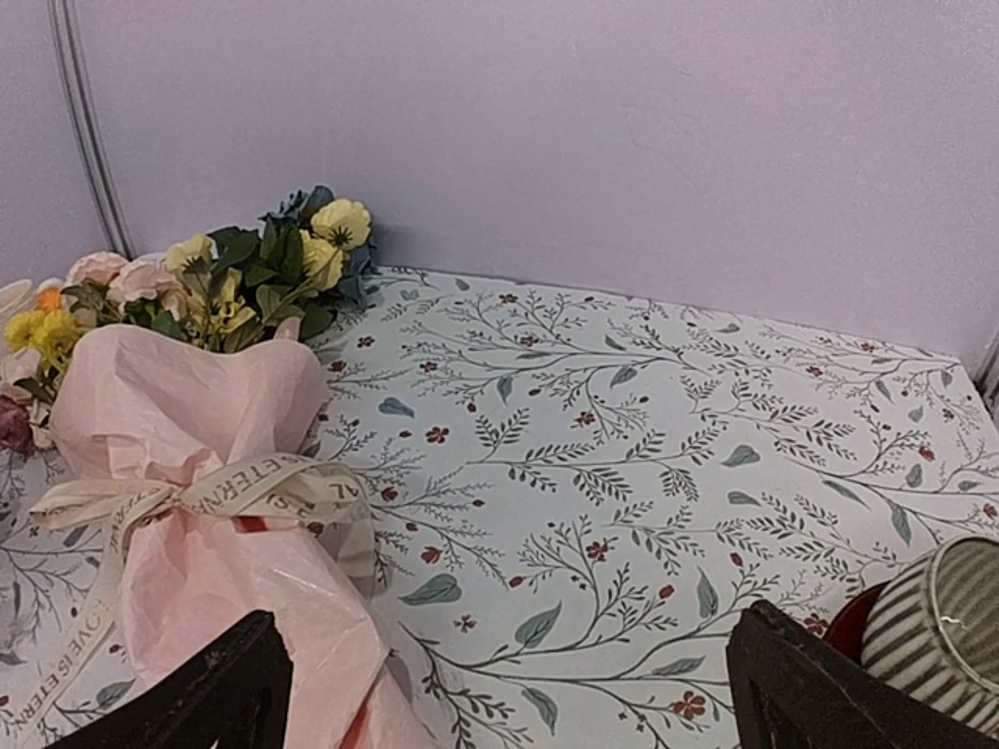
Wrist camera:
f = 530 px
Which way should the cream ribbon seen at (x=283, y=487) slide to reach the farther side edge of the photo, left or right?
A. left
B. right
B.
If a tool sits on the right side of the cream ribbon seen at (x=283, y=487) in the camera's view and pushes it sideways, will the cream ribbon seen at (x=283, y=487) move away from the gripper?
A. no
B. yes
B.
